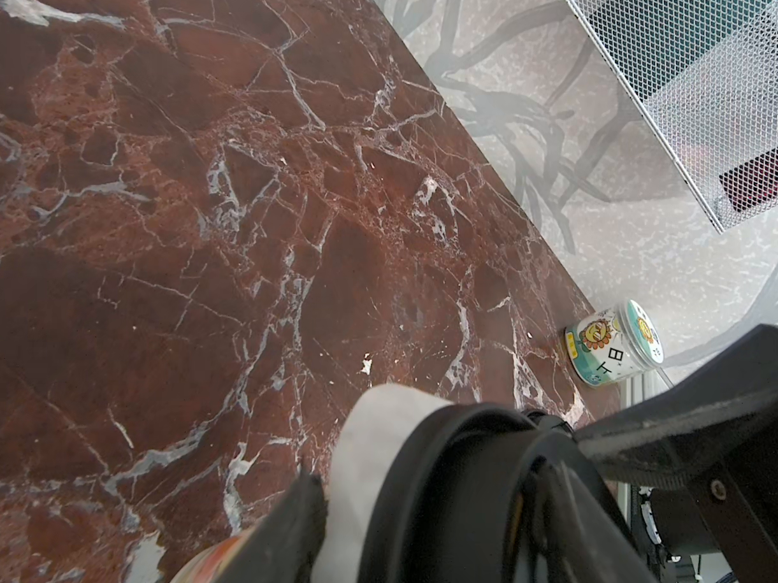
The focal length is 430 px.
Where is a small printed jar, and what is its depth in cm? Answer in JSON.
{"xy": [615, 346], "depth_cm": 50.5}
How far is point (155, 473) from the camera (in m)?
0.20
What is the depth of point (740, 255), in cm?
63.2
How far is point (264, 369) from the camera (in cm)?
25.8
